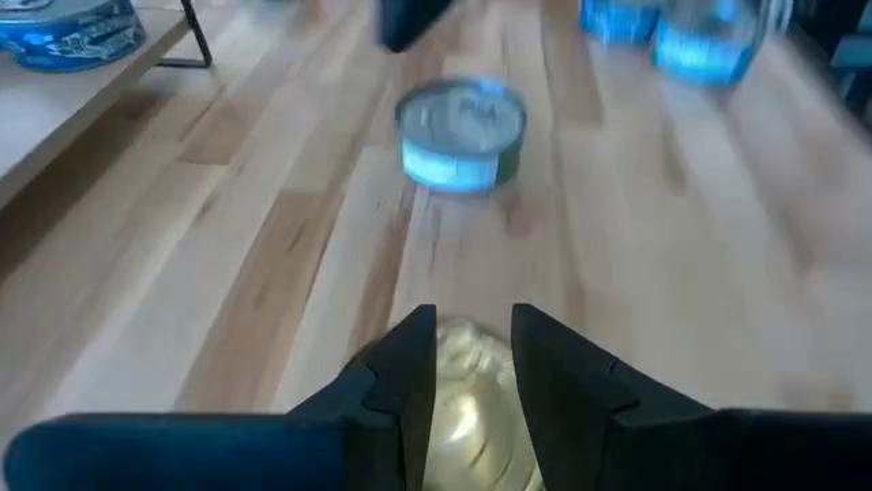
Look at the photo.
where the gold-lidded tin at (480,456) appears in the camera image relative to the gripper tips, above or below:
below
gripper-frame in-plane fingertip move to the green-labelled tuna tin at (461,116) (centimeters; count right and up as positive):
[+0.3, +3.9]
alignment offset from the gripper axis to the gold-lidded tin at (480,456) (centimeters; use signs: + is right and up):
[+0.7, -8.6]
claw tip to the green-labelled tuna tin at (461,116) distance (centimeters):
19.4
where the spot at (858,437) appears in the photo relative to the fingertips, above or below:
below
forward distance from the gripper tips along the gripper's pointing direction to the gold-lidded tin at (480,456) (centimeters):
4.4
